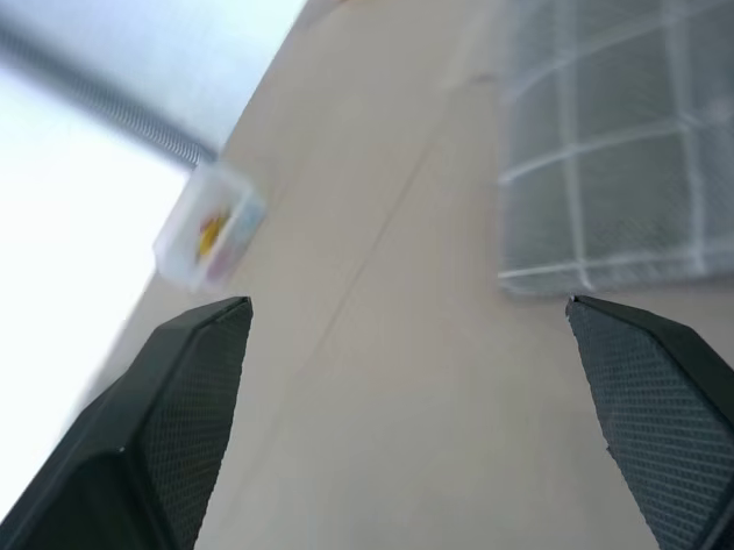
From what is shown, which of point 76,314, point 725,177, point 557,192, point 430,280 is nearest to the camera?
point 725,177

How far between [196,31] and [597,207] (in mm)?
763

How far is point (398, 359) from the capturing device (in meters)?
0.221

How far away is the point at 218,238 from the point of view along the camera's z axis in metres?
0.410

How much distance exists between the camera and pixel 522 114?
0.175 m

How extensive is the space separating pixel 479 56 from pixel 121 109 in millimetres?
618

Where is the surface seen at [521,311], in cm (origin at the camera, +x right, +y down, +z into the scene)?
(6.1, 1.4, 18.0)

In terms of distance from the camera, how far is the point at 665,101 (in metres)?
0.137

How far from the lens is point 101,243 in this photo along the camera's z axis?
0.702m

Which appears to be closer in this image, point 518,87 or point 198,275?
point 518,87

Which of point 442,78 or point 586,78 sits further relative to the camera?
point 442,78

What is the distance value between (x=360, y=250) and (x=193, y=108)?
0.601 m

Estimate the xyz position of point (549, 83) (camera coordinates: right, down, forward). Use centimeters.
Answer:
(6.8, -7.1, 16.7)

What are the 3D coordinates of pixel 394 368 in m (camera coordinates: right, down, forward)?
(0.014, 0.045, 0.221)

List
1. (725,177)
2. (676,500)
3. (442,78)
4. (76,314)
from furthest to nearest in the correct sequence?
1. (76,314)
2. (442,78)
3. (725,177)
4. (676,500)

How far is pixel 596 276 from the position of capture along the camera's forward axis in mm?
146

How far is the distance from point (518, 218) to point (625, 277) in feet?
0.145

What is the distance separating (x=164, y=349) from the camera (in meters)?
0.070

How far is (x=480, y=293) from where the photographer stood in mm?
199

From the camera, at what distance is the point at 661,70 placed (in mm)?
140

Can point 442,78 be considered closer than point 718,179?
No

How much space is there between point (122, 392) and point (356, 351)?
0.189m

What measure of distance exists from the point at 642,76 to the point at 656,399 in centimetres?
11.8
